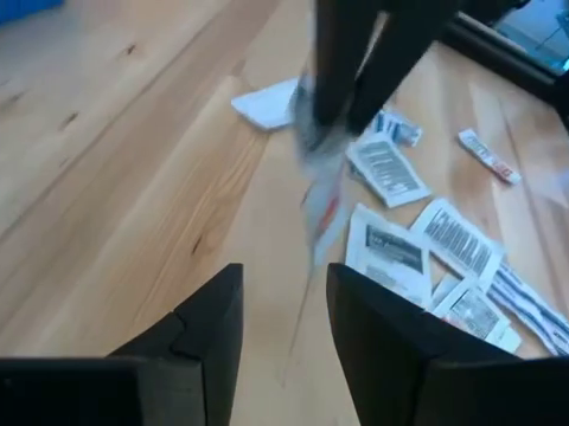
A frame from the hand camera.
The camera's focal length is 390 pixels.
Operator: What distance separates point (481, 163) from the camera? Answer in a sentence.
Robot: The camera is 34.5 centimetres from point (481, 163).
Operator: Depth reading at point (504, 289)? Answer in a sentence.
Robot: It's about 24.8 centimetres away.
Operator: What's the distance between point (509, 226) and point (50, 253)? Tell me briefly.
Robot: Looks like 30.3 centimetres.
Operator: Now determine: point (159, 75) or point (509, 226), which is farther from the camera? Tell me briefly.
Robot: Point (509, 226), by depth.
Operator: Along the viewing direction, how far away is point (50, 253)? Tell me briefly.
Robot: Approximately 14.2 centimetres.
